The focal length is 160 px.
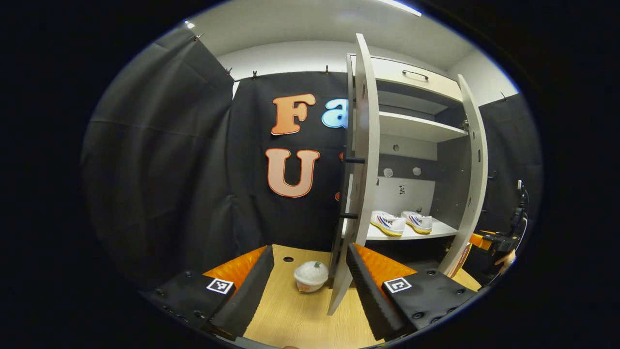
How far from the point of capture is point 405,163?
677 mm

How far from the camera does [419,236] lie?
408 mm

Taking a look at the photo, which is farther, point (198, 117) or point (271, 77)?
point (271, 77)

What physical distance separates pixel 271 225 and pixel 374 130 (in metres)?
0.99

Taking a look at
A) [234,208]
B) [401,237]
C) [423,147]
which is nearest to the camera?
[401,237]

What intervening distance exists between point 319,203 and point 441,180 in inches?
28.17

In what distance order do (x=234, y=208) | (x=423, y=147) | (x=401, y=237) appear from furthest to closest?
1. (x=234, y=208)
2. (x=423, y=147)
3. (x=401, y=237)

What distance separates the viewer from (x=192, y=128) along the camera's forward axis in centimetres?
56.2

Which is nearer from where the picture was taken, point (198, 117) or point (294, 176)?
point (198, 117)

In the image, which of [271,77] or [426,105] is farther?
[271,77]

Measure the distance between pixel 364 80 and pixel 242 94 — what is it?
1.02 m

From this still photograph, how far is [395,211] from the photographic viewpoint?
70.5 cm

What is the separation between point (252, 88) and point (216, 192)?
858mm

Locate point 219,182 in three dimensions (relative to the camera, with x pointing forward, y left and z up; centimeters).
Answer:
(78.5, 51.9, -4.2)

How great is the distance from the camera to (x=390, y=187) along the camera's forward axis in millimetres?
704

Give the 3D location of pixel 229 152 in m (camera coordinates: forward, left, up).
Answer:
(0.851, 0.494, 0.165)

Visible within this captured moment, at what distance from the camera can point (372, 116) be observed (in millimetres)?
184

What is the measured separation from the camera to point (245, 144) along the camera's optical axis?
91.0cm

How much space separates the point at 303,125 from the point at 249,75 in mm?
824

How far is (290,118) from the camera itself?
2.938 feet

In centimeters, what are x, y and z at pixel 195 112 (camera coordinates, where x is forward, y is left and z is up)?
(56.0, 57.4, 36.5)

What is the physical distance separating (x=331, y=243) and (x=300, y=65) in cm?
151.0

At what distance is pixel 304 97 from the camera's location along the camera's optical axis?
35.00 inches
